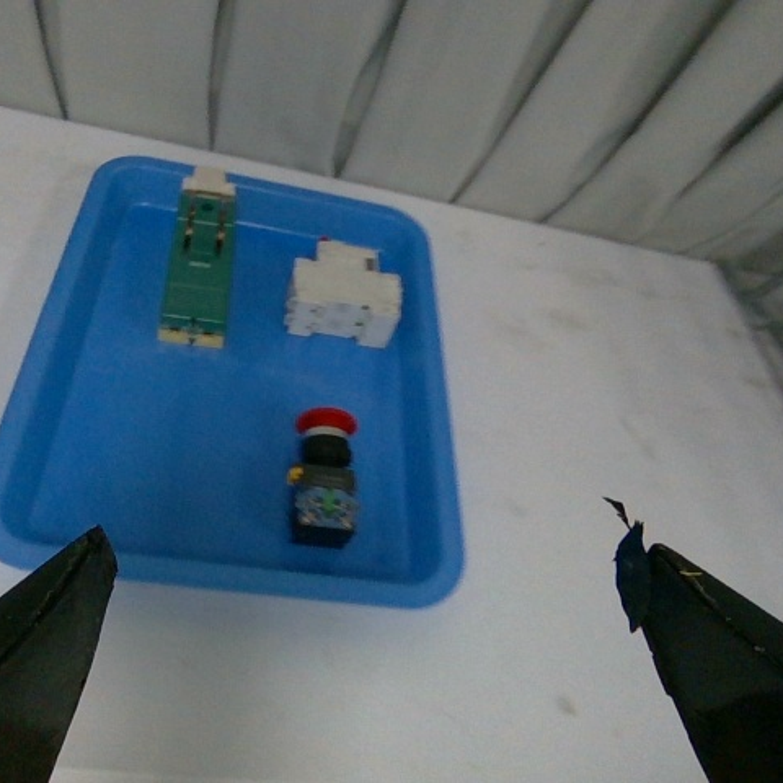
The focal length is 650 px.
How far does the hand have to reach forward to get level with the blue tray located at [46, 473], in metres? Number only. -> 0.221
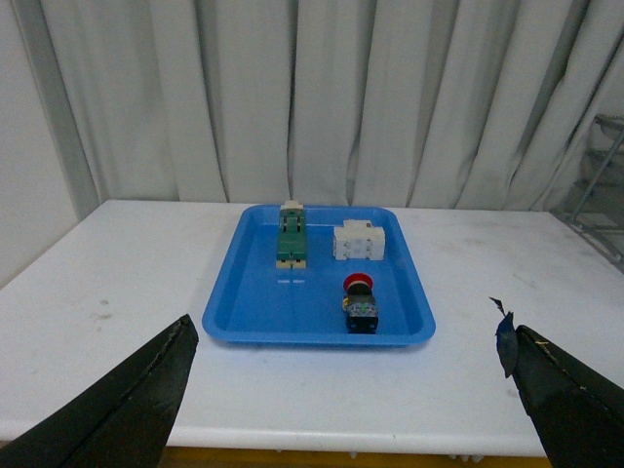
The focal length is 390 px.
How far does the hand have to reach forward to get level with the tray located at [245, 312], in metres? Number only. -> 0.305
